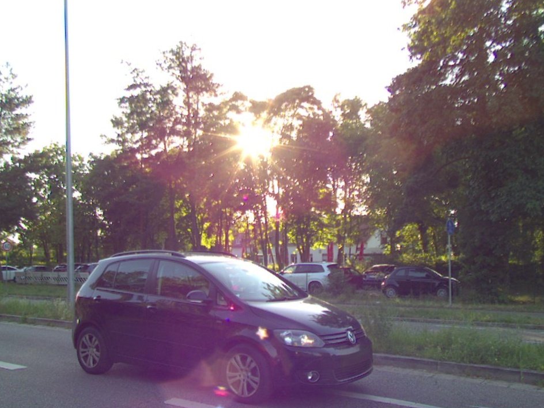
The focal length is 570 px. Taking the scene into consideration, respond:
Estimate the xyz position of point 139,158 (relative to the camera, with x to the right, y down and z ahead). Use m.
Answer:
(-12.22, -4.10, 52.61)

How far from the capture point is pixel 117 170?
53.0 meters

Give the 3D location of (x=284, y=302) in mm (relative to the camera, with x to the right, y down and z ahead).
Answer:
(130, 1073, 6414)

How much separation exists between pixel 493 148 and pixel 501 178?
118 centimetres

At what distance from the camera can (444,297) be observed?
26444 millimetres

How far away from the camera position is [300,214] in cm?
4292

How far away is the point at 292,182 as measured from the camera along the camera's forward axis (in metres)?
43.4

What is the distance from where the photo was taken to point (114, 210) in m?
56.7

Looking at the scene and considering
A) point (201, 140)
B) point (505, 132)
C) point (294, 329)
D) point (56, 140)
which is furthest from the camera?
point (56, 140)

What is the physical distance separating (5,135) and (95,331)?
37.3 meters

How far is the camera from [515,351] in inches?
302

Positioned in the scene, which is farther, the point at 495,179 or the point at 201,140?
the point at 201,140

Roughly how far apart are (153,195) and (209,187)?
19.0 ft

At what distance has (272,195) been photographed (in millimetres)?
45003

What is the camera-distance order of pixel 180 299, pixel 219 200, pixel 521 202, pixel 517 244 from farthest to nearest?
pixel 219 200
pixel 517 244
pixel 521 202
pixel 180 299

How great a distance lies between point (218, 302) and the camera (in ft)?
20.4

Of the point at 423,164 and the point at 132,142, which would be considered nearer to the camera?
the point at 423,164

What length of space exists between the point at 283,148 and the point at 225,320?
4321 centimetres

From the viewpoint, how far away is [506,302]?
24.2m

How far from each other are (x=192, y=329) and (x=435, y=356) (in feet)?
11.5

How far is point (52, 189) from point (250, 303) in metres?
64.8

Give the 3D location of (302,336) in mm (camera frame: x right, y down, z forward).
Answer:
(310, 1319, 5823)

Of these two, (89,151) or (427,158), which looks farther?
(89,151)
